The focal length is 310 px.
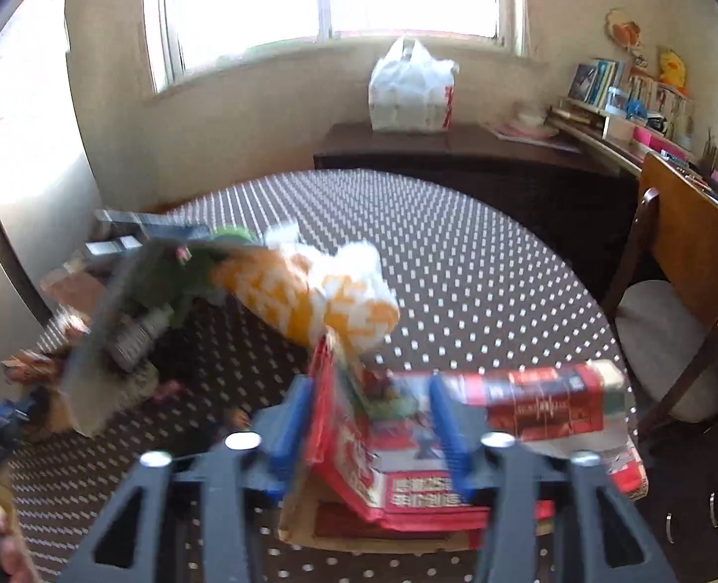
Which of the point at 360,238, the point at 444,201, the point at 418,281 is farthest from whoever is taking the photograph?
the point at 444,201

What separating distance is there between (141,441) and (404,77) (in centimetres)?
98.8

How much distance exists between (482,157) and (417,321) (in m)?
0.673

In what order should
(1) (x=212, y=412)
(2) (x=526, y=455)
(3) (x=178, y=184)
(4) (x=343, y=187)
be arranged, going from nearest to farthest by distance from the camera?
(2) (x=526, y=455)
(1) (x=212, y=412)
(4) (x=343, y=187)
(3) (x=178, y=184)

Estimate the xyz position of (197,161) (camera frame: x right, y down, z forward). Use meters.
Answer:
(-0.713, -0.582, 1.124)

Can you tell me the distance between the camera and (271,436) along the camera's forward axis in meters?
0.073

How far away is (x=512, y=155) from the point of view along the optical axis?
2.212ft

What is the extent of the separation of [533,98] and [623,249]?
0.662 metres

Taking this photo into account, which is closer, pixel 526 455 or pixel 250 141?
pixel 526 455

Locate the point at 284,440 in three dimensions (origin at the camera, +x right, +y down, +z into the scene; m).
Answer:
(-0.020, 0.039, 0.071)

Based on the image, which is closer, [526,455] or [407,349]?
[526,455]

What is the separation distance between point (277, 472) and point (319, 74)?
1197mm

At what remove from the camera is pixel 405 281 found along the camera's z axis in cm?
20.3

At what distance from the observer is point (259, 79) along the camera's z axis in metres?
0.911

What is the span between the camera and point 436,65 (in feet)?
2.355

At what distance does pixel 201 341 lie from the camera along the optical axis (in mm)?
176

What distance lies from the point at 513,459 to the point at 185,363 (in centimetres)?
17.8

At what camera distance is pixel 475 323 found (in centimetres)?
17.0

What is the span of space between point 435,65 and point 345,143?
1.286 ft

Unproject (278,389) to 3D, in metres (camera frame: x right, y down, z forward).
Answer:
(-0.041, 0.050, 0.147)

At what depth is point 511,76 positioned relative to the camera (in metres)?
0.828

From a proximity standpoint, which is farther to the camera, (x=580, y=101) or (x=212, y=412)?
(x=580, y=101)

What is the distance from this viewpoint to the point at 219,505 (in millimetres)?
47
